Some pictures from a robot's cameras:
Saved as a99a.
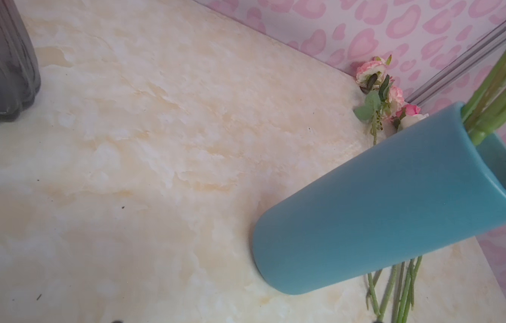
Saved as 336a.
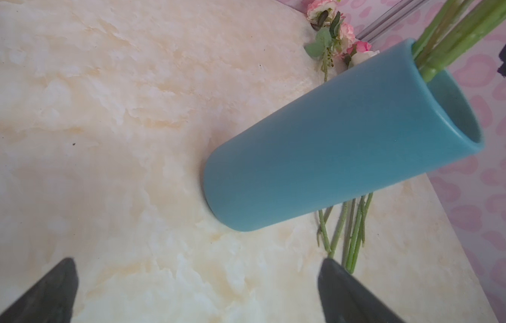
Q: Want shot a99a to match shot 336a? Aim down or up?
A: down
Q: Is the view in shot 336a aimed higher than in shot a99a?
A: no
